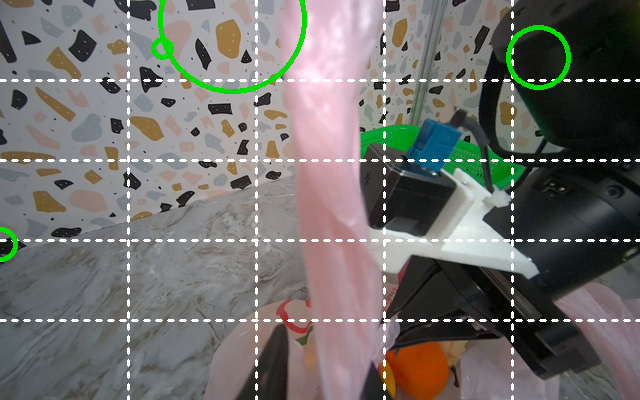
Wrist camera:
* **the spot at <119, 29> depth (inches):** 15.8
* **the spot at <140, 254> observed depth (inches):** 17.9
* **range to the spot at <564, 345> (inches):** 3.7
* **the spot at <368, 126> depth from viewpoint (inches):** 30.7
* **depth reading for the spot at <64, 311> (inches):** 14.3
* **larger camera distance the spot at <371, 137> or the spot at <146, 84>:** spot at <371, 137>
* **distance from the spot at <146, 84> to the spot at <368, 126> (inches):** 24.5
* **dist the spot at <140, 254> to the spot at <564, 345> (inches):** 23.1
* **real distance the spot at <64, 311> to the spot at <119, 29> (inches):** 18.3
